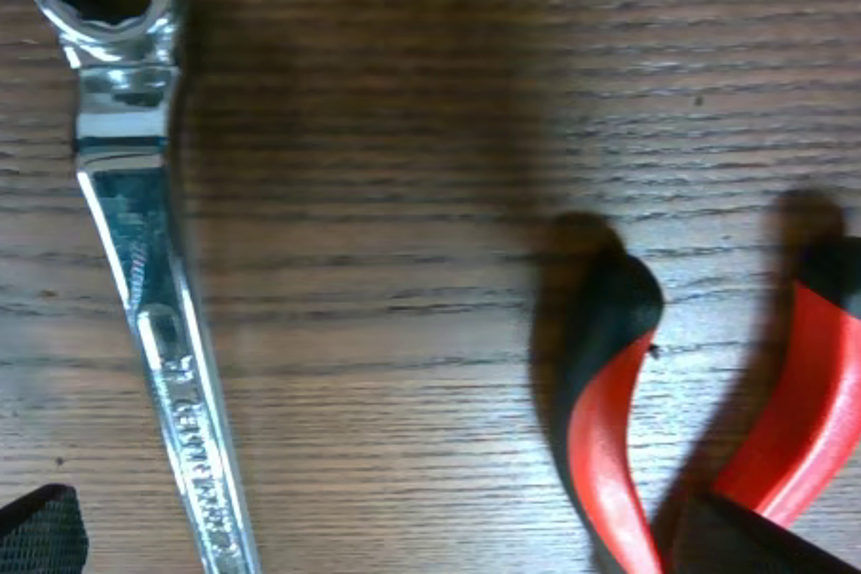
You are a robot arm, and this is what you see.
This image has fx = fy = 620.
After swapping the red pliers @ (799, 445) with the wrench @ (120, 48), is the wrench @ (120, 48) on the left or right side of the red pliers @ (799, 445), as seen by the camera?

right

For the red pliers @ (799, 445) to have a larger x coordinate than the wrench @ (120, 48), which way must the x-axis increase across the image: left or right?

right

